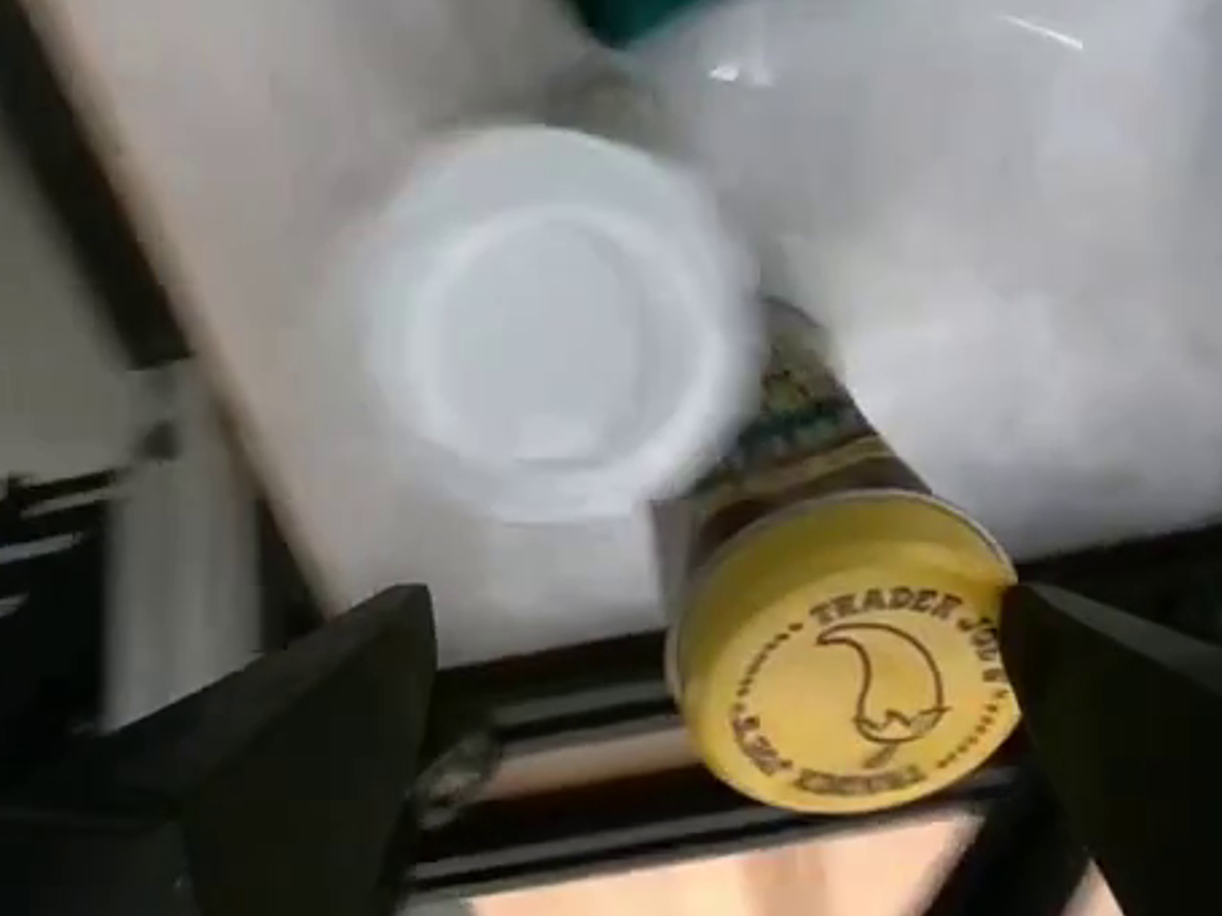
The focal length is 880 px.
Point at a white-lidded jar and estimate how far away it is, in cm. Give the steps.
Location: (562, 337)
Edge pixels: (559, 130), (559, 519)
Size in the image = 519 - 130 = 389 px
Actual size: about 4.3 cm
Distance = focal length * actual size / size in the image = 880 * 4.3 / 389 = 9.7 cm
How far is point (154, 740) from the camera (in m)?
0.066
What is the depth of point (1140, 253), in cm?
19.9
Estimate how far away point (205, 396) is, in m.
0.216
